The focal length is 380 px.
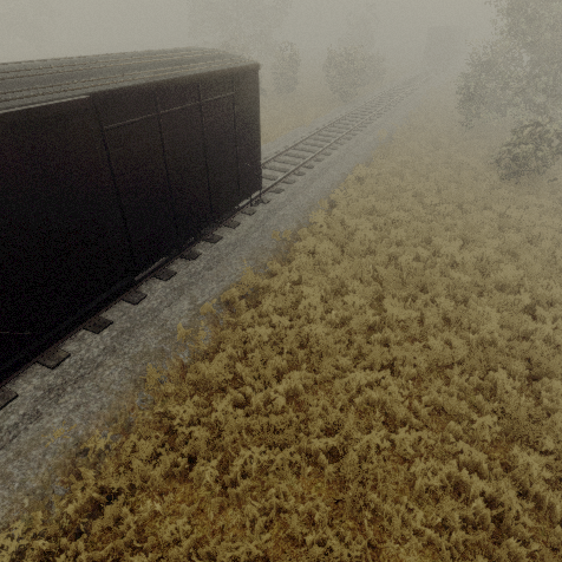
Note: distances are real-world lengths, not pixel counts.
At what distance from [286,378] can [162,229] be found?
4202 millimetres

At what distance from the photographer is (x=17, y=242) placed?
5829 mm

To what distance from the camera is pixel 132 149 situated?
7.12m

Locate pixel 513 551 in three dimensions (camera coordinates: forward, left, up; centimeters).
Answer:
(566, -340, -390)

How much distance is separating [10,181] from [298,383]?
593 cm

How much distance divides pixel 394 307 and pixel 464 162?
13.2m

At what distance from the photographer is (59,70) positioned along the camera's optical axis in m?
6.45

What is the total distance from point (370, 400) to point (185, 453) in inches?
140

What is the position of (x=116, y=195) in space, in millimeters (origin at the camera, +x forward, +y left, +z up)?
(7138, 3029, 1630)

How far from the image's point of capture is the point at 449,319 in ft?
32.1

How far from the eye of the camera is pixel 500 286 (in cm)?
1058

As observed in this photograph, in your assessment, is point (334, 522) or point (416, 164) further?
point (416, 164)

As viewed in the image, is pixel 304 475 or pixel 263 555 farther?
pixel 304 475

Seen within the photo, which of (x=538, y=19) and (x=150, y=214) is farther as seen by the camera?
(x=538, y=19)

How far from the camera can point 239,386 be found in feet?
27.1

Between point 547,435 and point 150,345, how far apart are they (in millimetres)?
8048

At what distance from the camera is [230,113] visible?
30.9 ft

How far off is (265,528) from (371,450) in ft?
6.84

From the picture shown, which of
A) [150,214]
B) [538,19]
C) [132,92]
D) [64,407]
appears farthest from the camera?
[538,19]

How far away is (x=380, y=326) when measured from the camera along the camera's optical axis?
9.58m

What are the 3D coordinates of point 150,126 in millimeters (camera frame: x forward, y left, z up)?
(7314, 2520, 3038)

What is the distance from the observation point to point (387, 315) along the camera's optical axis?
9.48 m

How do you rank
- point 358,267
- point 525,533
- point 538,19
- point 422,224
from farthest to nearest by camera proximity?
1. point 538,19
2. point 422,224
3. point 358,267
4. point 525,533
